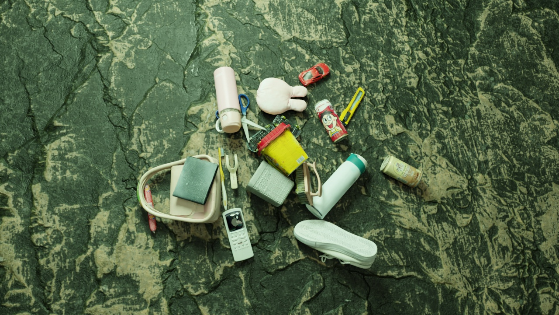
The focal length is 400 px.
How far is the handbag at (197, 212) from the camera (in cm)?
114.2
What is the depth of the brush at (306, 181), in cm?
117.1
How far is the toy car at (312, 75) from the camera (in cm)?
129.2
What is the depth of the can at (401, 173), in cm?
123.0
